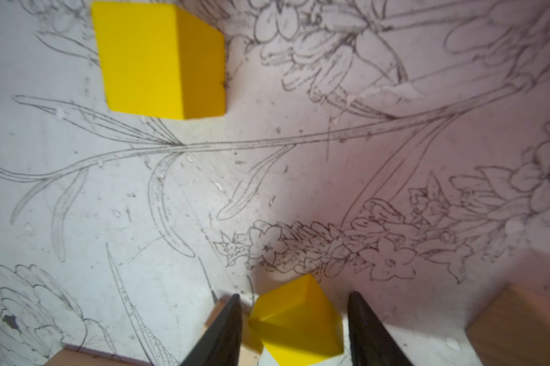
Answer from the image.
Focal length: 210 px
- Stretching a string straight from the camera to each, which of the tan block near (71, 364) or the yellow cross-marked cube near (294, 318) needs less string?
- the yellow cross-marked cube
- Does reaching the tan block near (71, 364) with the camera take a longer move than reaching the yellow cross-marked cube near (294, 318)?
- yes
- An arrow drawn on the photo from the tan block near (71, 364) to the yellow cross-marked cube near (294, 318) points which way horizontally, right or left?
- right
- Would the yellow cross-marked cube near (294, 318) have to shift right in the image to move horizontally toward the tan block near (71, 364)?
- no
